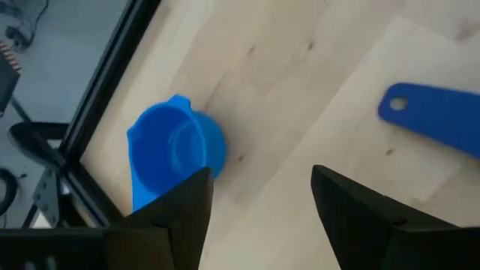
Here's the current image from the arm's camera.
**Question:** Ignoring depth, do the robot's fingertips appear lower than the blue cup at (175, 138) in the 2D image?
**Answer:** Yes

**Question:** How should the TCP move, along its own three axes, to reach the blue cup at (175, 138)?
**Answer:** Left by 7.7 cm, then down by 2.8 cm, then forward by 13.1 cm

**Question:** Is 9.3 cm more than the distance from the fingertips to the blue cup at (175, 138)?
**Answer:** No

